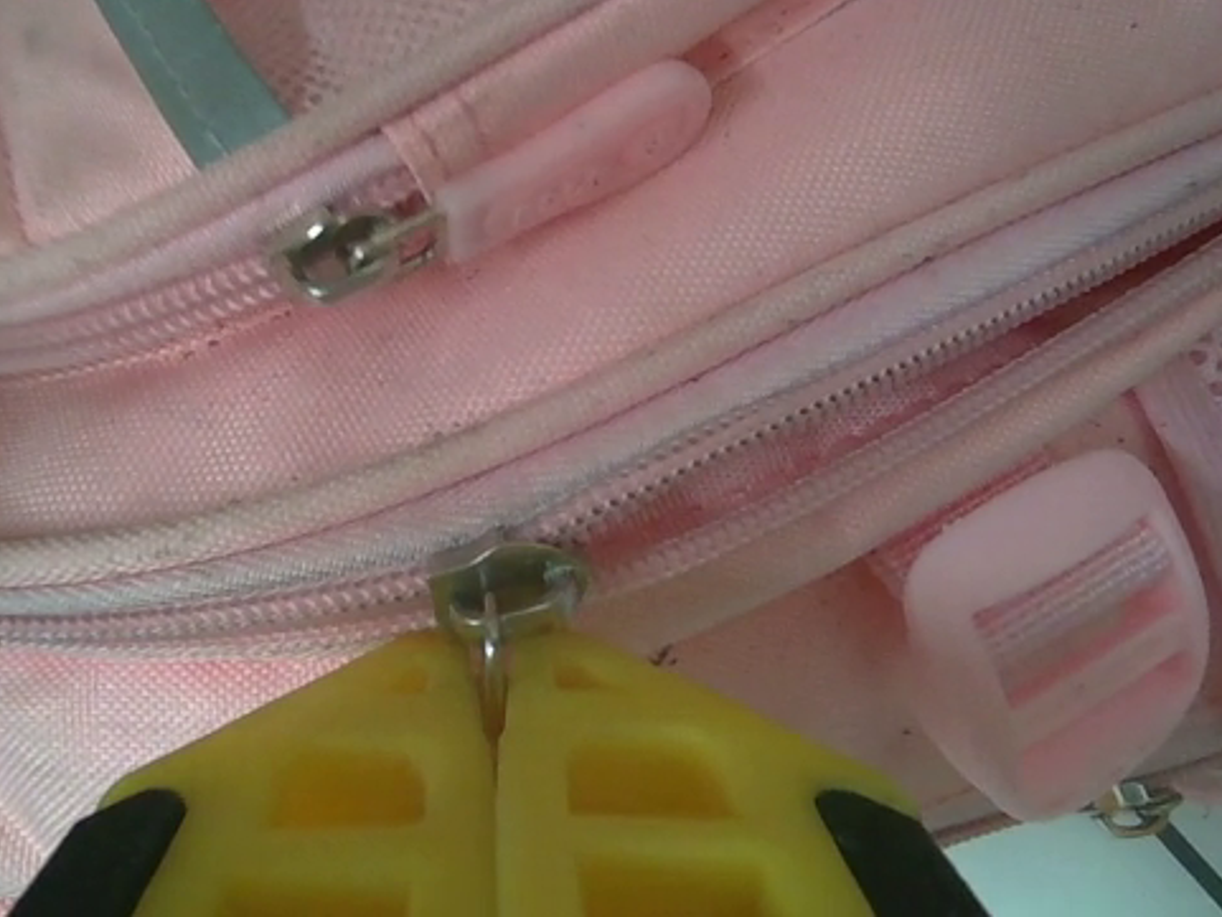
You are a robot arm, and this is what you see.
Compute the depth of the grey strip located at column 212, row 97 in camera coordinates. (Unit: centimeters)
9.2
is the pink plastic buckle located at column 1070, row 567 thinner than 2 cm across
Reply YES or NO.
NO
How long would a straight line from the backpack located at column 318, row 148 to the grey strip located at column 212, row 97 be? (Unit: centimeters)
1.3
